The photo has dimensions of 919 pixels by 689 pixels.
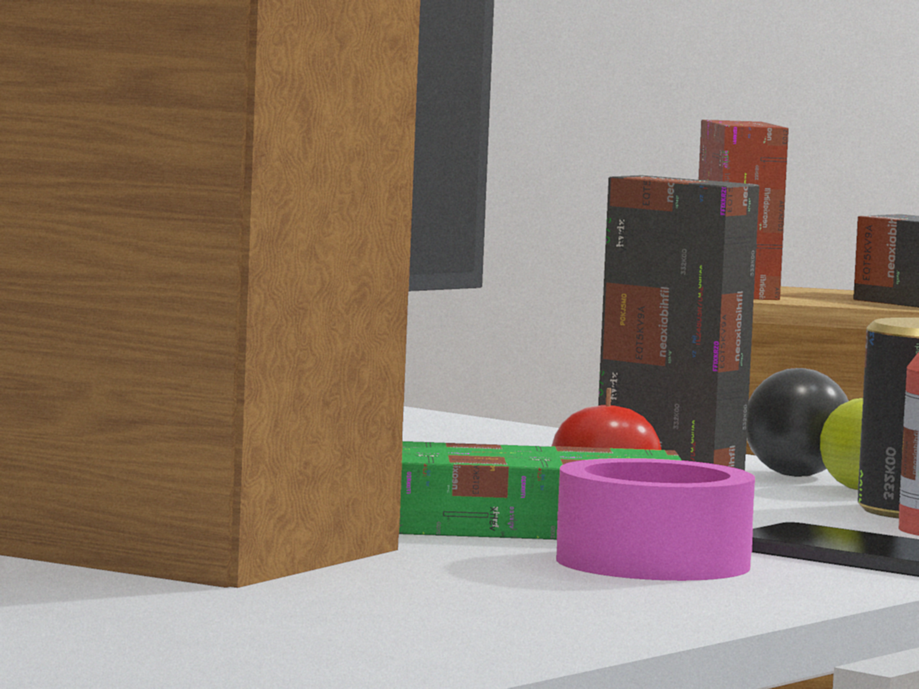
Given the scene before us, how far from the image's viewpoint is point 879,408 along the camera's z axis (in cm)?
209.0

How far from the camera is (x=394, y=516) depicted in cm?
190.2

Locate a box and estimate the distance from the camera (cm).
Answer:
(681, 311), 212.9 cm

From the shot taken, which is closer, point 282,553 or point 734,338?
point 282,553

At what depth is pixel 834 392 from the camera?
2.224 m

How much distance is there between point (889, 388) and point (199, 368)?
48.3 centimetres

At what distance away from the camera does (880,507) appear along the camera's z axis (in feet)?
6.864

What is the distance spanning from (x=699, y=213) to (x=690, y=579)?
1.083 ft

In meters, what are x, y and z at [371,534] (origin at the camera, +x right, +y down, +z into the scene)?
(-0.045, 0.098, 1.884)

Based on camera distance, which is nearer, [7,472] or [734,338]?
[7,472]

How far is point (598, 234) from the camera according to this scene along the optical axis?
4.649m

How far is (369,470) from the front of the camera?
73.86 inches

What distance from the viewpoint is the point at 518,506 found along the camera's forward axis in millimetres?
1960

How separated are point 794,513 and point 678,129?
255.2 centimetres

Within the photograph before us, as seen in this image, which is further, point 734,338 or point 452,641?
point 734,338

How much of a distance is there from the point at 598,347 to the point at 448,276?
7.379ft

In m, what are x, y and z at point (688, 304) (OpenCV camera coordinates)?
(0.133, -0.023, 2.125)

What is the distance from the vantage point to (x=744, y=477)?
6.197 ft
